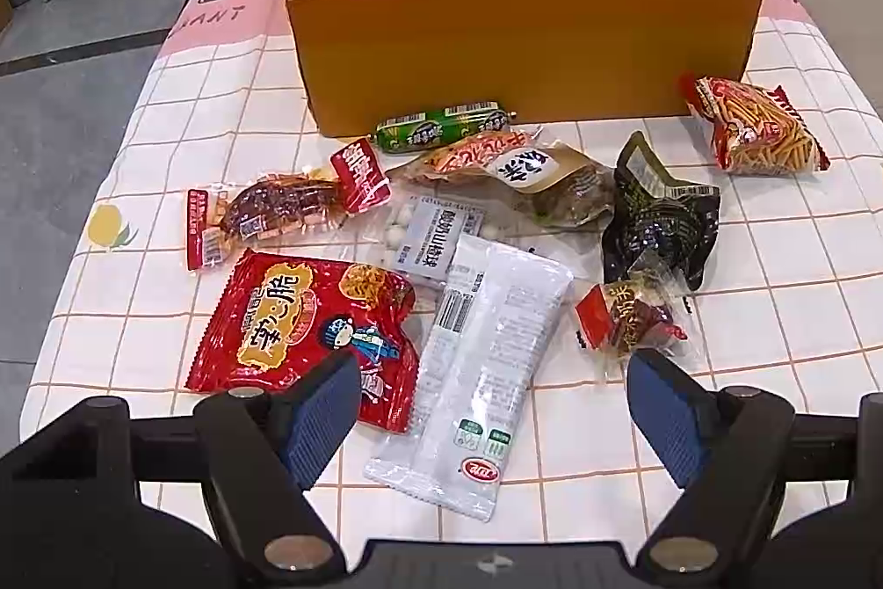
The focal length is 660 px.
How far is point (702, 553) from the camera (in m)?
0.061
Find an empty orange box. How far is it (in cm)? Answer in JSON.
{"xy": [531, 47], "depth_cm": 39.1}
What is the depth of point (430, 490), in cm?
28.6
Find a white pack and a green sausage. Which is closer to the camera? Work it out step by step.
White pack: pixel (490, 367), depth ≈ 31.0 cm
Green sausage: pixel (442, 127), depth ≈ 41.2 cm
Compare the depths: 31.0 < 41.2
Answer: white pack
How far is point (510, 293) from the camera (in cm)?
32.7
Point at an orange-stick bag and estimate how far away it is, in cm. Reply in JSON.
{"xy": [754, 139], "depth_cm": 37.3}
